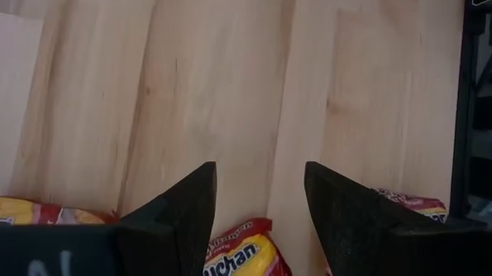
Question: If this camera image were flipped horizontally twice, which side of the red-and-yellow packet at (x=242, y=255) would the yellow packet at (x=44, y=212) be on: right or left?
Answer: left

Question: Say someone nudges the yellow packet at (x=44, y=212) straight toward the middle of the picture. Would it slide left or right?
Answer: right

